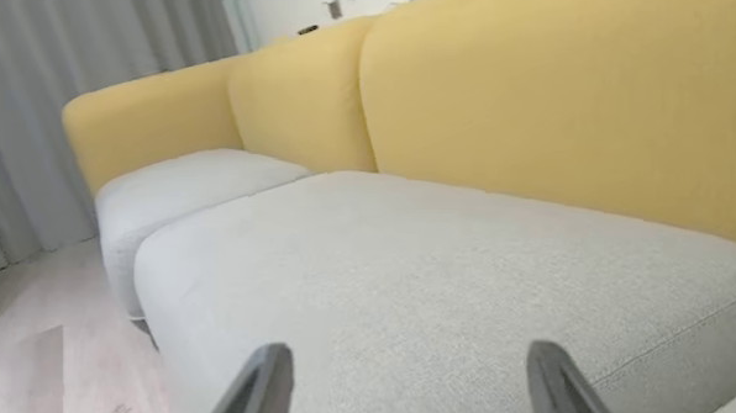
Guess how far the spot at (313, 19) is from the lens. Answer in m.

2.401 meters.

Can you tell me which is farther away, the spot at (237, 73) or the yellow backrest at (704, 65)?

The spot at (237, 73).

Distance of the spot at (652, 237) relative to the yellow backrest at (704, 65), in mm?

196 millimeters.

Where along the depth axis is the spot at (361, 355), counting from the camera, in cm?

52.3 centimeters.

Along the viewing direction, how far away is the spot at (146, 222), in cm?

145.7 centimeters.

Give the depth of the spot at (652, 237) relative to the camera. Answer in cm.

64.8 centimeters.

